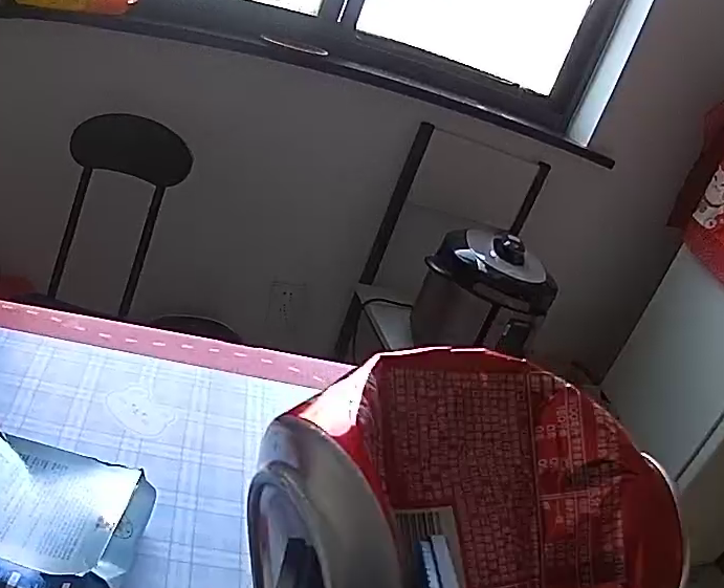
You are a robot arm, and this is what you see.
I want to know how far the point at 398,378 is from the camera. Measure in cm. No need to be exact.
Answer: About 14 centimeters.
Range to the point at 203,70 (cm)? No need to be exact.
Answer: It's about 125 centimeters away.
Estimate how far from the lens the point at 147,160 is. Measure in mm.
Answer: Maybe 1127 millimeters.
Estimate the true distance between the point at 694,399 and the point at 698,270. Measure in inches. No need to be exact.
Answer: Roughly 13 inches in a straight line.
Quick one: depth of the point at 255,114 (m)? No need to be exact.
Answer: It's 1.33 meters away.
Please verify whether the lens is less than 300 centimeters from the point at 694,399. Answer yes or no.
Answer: yes
